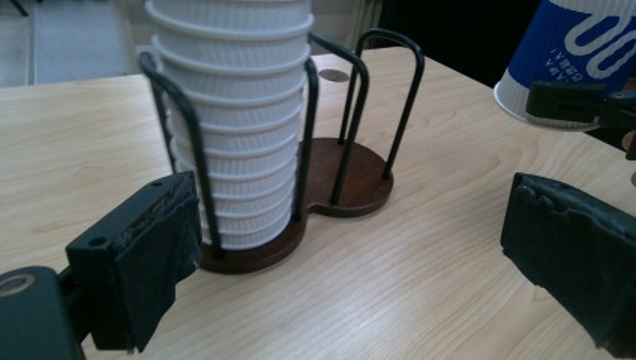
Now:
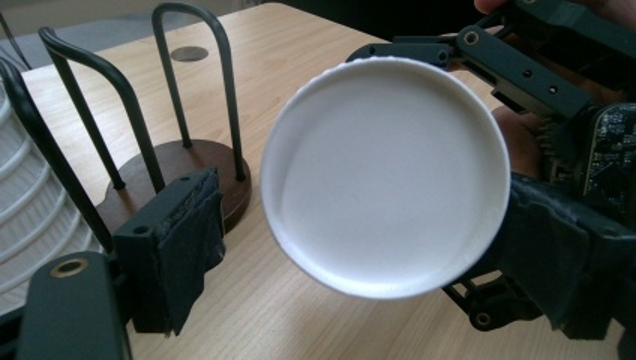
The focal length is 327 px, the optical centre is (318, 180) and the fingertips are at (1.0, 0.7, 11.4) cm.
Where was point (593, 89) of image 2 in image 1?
out of view
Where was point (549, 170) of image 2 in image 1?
out of view
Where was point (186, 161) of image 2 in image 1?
[339, 155]
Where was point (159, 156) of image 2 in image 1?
[318, 147]
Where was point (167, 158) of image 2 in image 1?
[324, 149]
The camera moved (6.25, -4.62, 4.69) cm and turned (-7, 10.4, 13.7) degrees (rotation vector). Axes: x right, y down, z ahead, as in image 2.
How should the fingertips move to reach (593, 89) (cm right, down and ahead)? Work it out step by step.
Same point in image 1: out of view, so can't triangulate
Depth by eye ≈ 13.5 cm
Right of the camera ≈ 11.5 cm
Down from the camera ≈ -3.8 cm
From the fingertips = (right, down, depth) - fingertips = (11.5, -3.8, 13.5) - (1.0, 0.7, 11.4) = (10.5, -4.5, 2.1) cm
If I closed now, would that point be between the fingertips? no
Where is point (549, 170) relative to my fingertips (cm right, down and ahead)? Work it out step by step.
Same point in image 1: out of view, so can't triangulate
Depth by eye ≈ 13.3 cm
Right of the camera = (x - centre x) × depth / focal length = (549 - 318) × 13.3 / 327 = 9.4 cm
Down from the camera = (y - centre y) × depth / focal length = (170 - 180) × 13.3 / 327 = -0.4 cm
From the fingertips = (right, down, depth) - fingertips = (9.4, -0.4, 13.3) - (1.0, 0.7, 11.4) = (8.4, -1.1, 1.9) cm
If I closed now, would that point be between the fingertips? no
